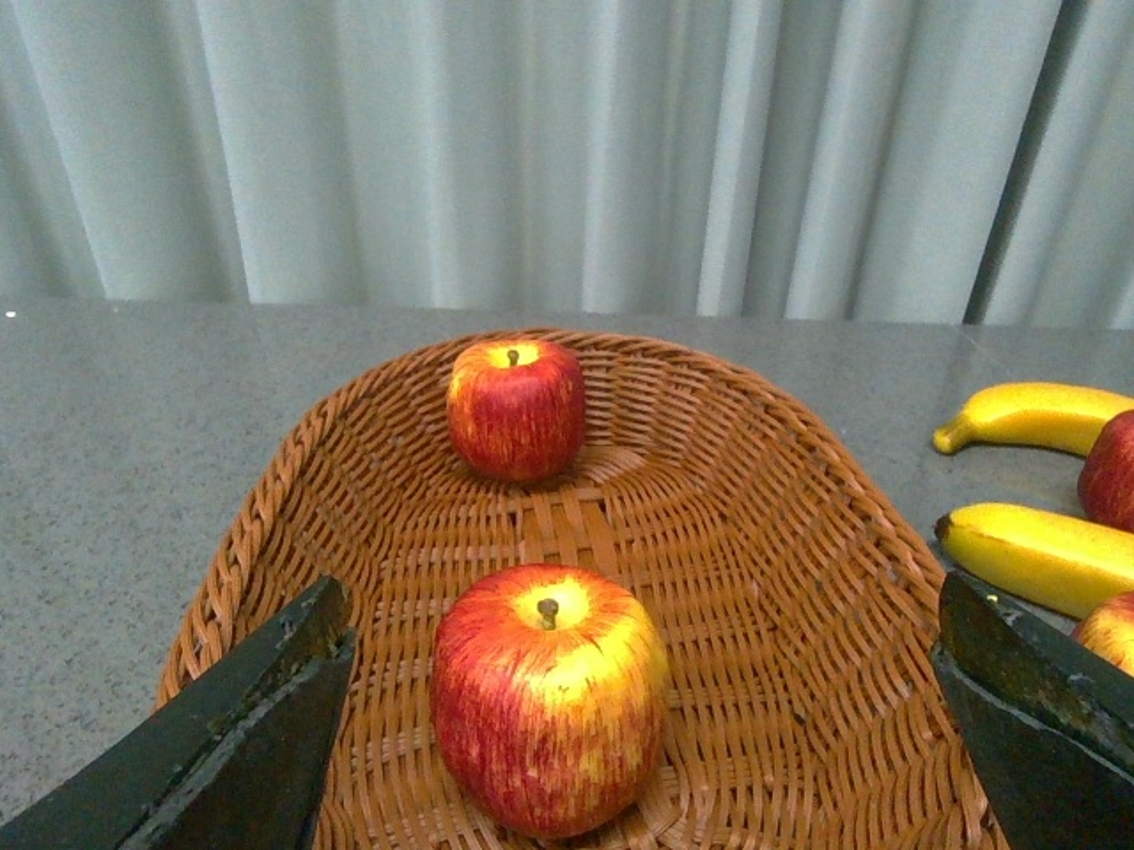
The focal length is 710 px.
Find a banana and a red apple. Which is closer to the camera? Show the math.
Banana: at (1040, 415), depth ≈ 43.0 cm
Red apple: at (518, 399), depth ≈ 32.4 cm
Depths: 32.4 < 43.0
Closer to the camera: red apple
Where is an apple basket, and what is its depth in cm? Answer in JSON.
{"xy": [711, 494], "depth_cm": 36.1}
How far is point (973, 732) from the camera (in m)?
0.093
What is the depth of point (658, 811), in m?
0.216
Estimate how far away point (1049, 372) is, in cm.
55.2
